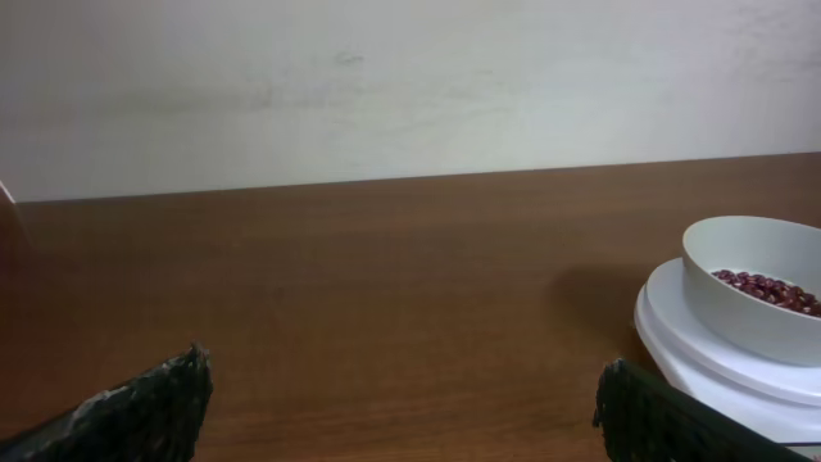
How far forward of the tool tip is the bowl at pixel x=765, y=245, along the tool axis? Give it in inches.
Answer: ~8.2 in.
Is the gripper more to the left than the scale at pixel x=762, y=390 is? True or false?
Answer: True.
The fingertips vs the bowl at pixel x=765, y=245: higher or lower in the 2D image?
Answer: Lower.
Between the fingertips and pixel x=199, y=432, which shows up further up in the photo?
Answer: The fingertips.
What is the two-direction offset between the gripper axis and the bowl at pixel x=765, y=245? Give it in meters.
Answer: Right: 0.270 m; down: 0.076 m.
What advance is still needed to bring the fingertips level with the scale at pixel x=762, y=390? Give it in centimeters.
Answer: ~11.3 cm.
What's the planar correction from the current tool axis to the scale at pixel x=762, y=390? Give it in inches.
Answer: Right: 8.4 in; down: 4.9 in.
